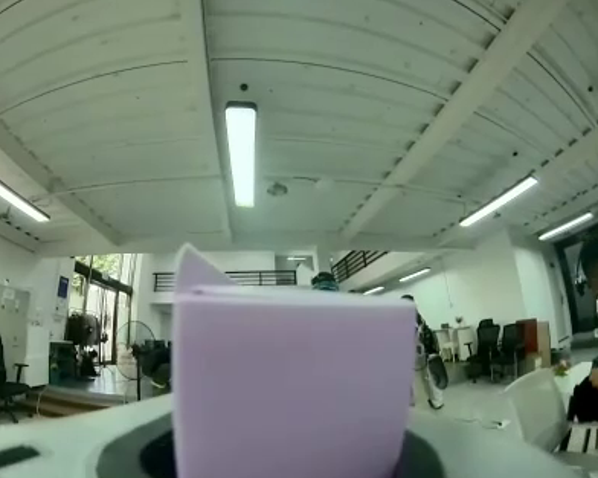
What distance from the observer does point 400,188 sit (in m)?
2.640

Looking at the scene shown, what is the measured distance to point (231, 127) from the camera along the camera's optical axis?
1.454m

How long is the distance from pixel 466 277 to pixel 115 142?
20.257 ft

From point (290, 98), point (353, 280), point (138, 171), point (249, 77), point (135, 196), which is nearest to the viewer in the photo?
point (249, 77)

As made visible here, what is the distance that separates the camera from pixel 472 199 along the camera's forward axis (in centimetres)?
314.5

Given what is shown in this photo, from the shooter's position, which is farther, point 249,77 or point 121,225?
point 121,225

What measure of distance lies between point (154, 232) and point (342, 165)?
2.964 metres

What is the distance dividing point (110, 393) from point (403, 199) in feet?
17.544

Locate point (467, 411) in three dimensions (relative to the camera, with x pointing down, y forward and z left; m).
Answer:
(2.049, 2.100, -2.216)

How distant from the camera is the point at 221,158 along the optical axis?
2.046 m

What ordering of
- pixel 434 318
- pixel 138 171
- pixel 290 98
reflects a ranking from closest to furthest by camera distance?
pixel 290 98, pixel 138 171, pixel 434 318

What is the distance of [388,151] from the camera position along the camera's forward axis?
231.8 cm

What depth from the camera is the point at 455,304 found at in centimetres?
461.7

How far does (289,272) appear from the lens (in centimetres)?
646.4

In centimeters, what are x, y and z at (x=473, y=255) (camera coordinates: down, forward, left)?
(23.6, 433.9, -369.3)

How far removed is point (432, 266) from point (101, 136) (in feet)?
21.117

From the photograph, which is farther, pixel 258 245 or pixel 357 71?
pixel 258 245

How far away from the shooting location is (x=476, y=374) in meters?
3.345

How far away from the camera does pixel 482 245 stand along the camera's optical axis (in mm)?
4171

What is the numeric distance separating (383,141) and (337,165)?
53.1cm

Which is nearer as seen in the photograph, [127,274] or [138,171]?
[138,171]

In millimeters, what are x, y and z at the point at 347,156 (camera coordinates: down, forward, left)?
(-852, 2363, -497)

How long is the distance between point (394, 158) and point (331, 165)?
0.677 metres
